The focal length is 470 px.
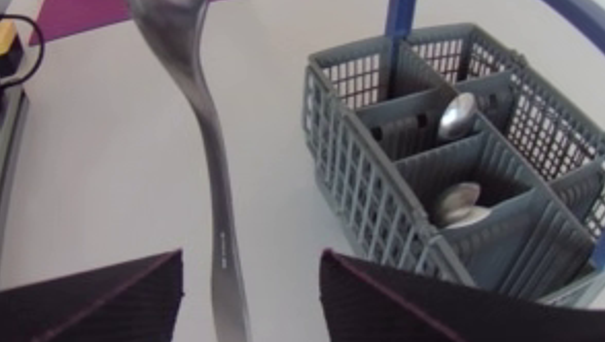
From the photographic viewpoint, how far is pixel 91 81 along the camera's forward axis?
522mm

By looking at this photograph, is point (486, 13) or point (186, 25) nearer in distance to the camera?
point (186, 25)

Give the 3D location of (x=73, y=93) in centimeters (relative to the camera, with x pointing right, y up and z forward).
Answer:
(-27.3, 9.0, 50.6)

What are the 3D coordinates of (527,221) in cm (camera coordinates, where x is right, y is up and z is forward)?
(12.7, -3.0, 24.2)

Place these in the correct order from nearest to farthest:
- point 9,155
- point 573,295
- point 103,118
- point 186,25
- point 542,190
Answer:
point 186,25 < point 573,295 < point 542,190 < point 9,155 < point 103,118

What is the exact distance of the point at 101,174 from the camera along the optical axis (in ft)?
1.339

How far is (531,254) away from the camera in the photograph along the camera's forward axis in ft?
0.801

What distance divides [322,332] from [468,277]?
0.138 m

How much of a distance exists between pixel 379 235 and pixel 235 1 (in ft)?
1.669

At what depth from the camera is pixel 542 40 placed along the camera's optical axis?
0.570 metres

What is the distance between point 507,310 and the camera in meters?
0.074

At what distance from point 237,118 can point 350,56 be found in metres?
0.166

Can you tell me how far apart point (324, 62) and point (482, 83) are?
0.115 metres

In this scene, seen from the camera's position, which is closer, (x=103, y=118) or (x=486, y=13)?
(x=103, y=118)

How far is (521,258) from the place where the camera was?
0.253 meters

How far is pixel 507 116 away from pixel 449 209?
15.2 centimetres

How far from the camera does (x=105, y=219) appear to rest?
1.213 ft

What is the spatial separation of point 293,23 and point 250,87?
156 mm

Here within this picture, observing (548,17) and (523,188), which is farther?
(548,17)

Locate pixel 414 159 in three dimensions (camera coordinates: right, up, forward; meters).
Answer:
(0.064, 0.006, 0.262)

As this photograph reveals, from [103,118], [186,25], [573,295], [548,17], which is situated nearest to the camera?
[186,25]

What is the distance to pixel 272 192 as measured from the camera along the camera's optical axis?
391mm

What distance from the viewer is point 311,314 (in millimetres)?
311
